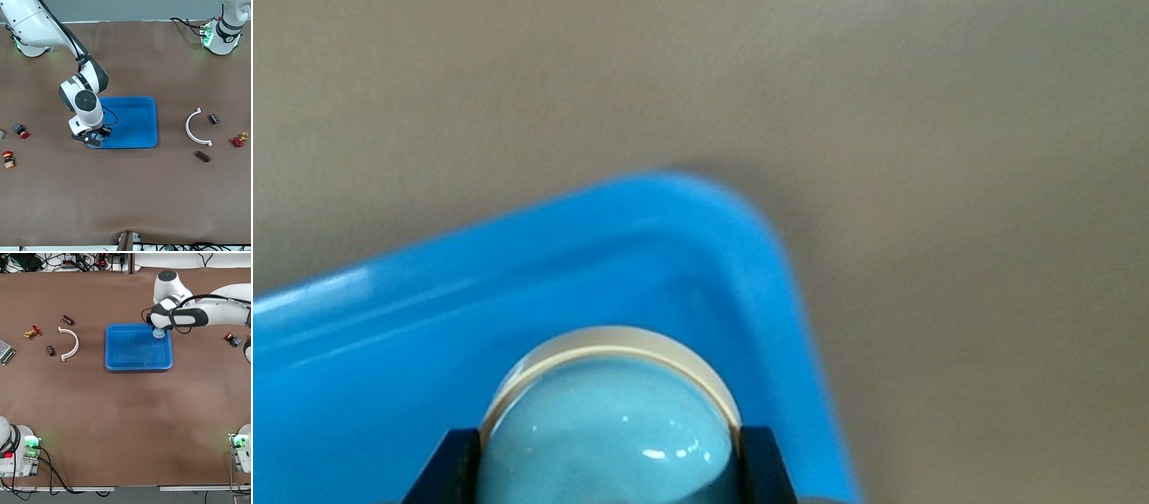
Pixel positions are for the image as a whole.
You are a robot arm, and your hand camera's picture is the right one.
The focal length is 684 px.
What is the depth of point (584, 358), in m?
0.146
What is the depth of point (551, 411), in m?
0.136
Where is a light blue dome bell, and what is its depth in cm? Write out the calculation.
Location: (609, 423)
Edge pixels: (479, 477), (737, 477)
Span in pixels = 737 − 479 = 258 px
Real span ≈ 5.3 cm
Distance = focal length × real span / span in pixels = 684 × 5.3 / 258 = 14.1 cm
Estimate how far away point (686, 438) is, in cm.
13.6
